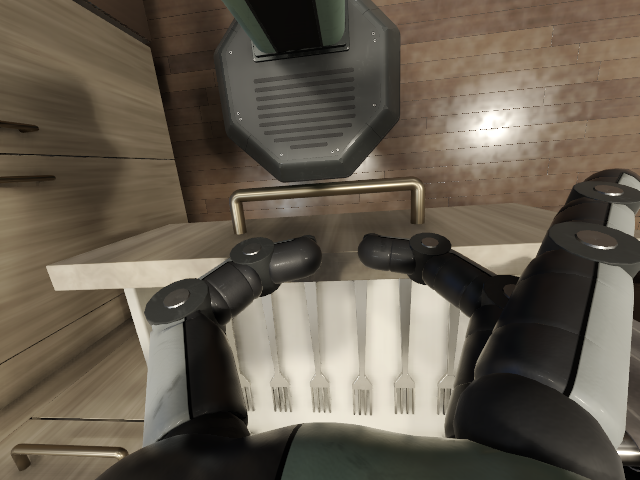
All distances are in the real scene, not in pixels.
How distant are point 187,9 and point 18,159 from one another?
0.77 metres

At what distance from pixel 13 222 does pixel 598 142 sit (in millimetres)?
1596

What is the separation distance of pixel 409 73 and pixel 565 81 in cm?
50.4

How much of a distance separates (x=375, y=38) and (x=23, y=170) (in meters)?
0.81

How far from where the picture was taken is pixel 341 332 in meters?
0.30

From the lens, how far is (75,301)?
0.57 m

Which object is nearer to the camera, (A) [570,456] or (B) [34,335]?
(A) [570,456]

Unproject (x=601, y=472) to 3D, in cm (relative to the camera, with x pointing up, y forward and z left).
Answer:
(-2.7, 3.0, -3.2)

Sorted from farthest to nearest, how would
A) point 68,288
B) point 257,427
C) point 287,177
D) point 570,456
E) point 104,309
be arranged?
1. point 287,177
2. point 104,309
3. point 257,427
4. point 68,288
5. point 570,456

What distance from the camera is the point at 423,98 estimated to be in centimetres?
90.7

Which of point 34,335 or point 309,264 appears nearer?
point 309,264

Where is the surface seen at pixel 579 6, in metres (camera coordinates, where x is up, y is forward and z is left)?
(0.716, 0.803, -0.796)

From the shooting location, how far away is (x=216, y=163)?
3.385 ft

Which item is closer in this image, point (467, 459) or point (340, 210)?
point (467, 459)

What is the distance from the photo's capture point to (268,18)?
0.52m

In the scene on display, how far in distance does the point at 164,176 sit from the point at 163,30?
0.53 meters

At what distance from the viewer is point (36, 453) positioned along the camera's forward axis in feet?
1.08

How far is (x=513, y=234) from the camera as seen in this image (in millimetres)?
163

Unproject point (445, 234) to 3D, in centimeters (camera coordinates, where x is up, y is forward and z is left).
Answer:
(0.4, 17.5, -8.4)

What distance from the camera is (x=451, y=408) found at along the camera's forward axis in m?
0.06

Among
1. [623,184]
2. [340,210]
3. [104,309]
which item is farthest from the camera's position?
[340,210]

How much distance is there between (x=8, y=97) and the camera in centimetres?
47.4

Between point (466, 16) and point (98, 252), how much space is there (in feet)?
3.78
